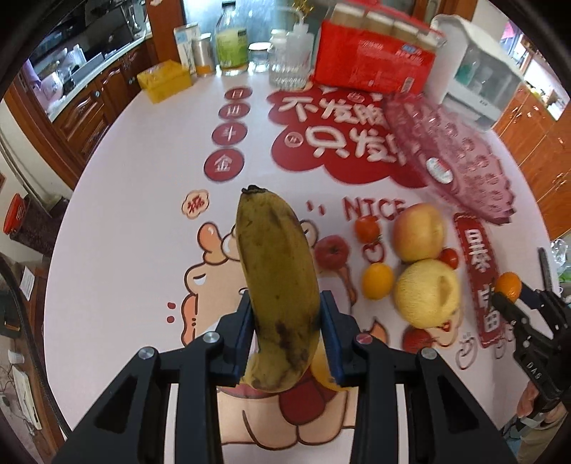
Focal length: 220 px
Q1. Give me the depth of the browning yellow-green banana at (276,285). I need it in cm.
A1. Close to 9.0 cm.

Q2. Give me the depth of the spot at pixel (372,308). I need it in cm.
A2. Close to 20.5 cm.

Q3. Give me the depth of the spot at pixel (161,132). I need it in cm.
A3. Close to 30.5 cm.

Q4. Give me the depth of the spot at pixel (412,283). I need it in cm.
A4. Close to 16.7 cm.

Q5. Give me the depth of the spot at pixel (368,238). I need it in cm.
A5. Close to 21.9 cm.

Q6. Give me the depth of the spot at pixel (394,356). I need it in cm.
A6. Close to 6.9 cm.

